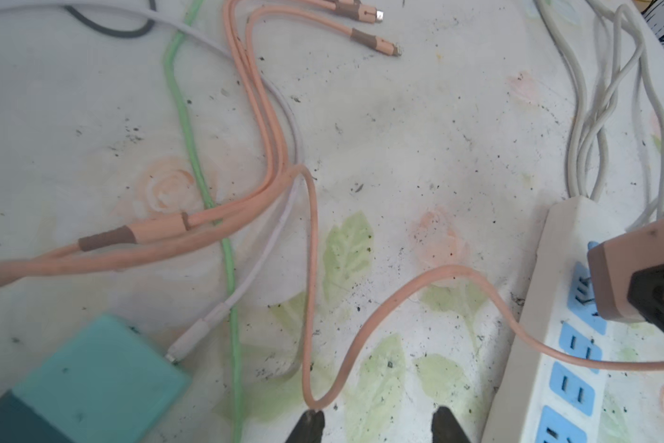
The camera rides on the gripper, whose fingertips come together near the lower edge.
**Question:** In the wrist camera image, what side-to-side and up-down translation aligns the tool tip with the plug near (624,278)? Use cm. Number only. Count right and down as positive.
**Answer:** (+12.9, +0.0)

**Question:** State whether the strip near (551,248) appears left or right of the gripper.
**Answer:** right

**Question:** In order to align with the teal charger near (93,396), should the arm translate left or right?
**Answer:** left

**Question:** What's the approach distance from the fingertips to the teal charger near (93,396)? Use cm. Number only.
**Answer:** 1.6

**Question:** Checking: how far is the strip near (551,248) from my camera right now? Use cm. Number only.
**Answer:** 22.0

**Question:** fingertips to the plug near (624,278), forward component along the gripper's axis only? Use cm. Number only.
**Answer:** 7.8

